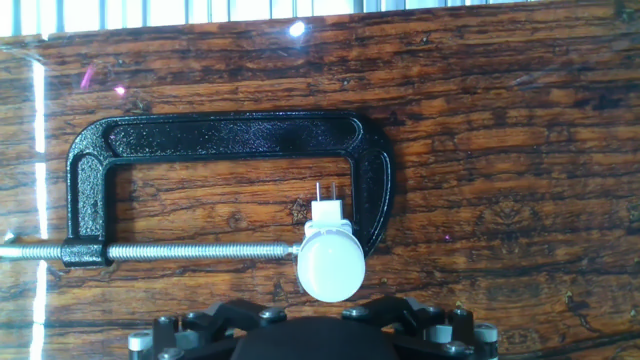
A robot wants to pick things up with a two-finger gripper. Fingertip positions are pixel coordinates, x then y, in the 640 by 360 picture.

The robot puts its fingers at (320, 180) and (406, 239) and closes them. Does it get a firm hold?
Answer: No

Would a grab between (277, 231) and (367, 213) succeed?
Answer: No

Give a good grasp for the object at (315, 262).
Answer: [[284, 269], [375, 250]]

